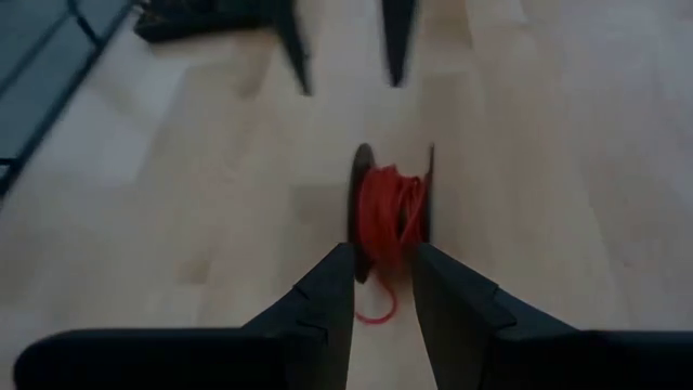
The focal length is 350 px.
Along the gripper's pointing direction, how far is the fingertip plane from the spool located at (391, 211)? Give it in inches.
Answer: Around 1.8 in.
